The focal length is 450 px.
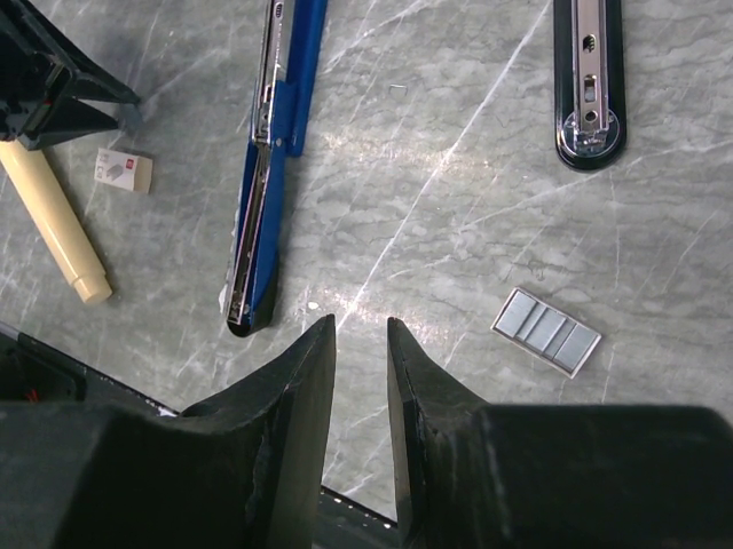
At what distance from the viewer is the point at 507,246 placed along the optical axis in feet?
0.910

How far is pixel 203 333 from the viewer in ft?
1.257

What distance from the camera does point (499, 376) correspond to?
284mm

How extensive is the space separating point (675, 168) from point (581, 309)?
0.091 metres

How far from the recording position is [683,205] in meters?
0.239

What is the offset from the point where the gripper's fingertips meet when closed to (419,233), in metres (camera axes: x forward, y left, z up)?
(0.151, -0.035, 0.044)

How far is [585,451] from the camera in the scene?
0.031m

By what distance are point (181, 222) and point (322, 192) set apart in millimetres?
142

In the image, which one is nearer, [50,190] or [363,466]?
[363,466]

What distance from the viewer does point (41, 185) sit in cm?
42.0

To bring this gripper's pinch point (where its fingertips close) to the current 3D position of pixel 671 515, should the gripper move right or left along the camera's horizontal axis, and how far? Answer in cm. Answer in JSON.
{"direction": "right", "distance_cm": 2.4}

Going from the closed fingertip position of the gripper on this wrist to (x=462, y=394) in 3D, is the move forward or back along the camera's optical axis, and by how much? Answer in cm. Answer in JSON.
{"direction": "back", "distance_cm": 6.5}

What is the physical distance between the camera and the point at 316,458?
11.9 cm

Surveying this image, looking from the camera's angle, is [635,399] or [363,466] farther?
[363,466]

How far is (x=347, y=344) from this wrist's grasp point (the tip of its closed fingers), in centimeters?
18.2

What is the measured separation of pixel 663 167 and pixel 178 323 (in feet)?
1.238

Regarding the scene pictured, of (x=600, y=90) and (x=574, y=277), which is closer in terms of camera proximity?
(x=600, y=90)

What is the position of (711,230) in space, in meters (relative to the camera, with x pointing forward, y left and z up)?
(0.235, -0.178, 0.022)

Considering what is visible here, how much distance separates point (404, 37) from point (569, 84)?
11.2 cm

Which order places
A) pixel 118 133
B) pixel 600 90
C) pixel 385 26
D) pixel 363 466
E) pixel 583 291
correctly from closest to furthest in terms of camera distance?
pixel 600 90, pixel 583 291, pixel 385 26, pixel 363 466, pixel 118 133

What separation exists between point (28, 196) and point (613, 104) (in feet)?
1.597

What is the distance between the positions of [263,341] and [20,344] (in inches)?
13.01

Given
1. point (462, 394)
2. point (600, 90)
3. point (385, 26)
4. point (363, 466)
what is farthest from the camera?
point (363, 466)

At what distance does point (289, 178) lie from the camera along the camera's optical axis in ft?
1.111

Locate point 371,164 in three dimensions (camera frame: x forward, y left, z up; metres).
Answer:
(0.311, 0.002, 0.075)

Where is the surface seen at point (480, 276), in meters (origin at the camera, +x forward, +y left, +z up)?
(0.285, -0.067, -0.003)

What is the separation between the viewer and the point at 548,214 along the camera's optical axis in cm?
26.7
